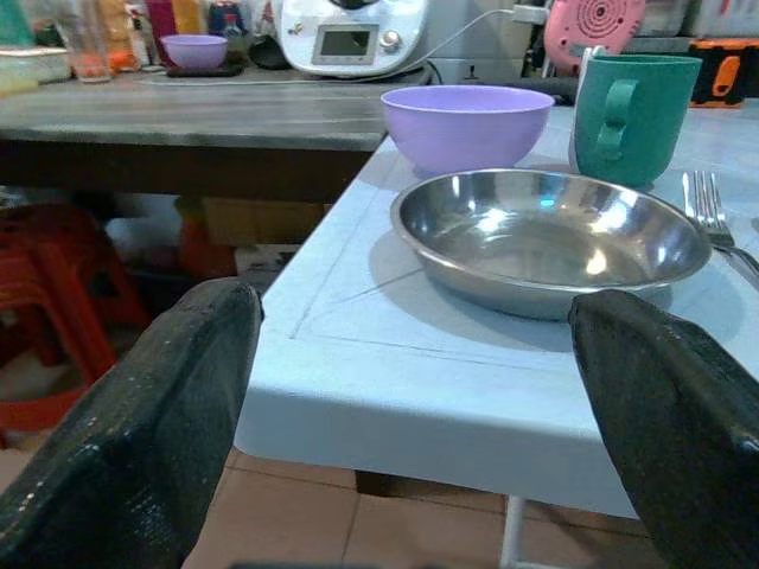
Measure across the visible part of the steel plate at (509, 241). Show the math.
True span ≈ 14.1 cm
Endpoints: (395, 230), (707, 262)
Span in the image = sqrt((707 - 395)^2 + (262 - 230)^2) = 314 px
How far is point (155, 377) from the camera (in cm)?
6.2
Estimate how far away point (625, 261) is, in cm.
26.4
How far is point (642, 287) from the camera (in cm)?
20.0
